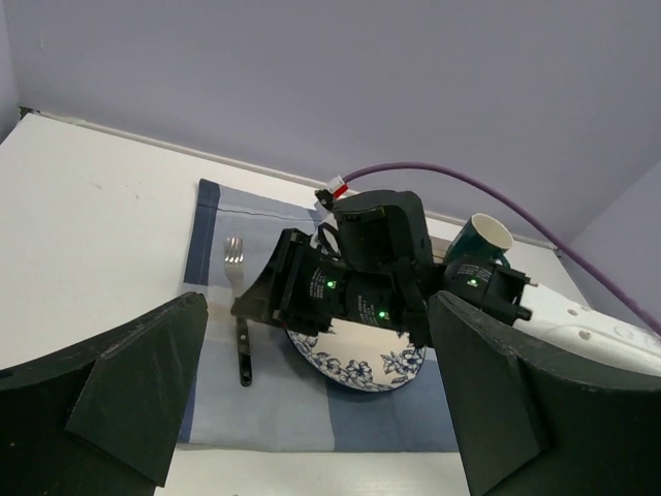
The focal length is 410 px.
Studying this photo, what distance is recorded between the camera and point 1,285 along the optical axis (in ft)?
1.356

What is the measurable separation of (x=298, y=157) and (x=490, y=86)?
0.359 m

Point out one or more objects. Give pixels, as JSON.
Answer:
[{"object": "fork", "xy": [241, 319]}]

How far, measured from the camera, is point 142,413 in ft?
0.330

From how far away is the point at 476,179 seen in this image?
840 mm

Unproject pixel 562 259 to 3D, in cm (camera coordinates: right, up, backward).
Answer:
(57.3, -1.5, -100.4)

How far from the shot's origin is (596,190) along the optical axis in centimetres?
89.7

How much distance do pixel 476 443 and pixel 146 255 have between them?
491 mm

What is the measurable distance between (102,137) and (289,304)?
466 millimetres

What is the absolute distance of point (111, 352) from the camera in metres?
0.089

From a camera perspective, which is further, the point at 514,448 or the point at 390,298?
the point at 390,298

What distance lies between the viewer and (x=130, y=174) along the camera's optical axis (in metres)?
0.600

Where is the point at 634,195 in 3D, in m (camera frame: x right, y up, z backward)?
(0.669, 0.129, -0.886)

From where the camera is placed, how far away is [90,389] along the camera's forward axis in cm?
8.0

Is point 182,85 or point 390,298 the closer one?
point 390,298

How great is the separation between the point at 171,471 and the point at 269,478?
9.0cm

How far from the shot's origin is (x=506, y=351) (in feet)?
0.287

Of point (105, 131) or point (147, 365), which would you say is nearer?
point (147, 365)
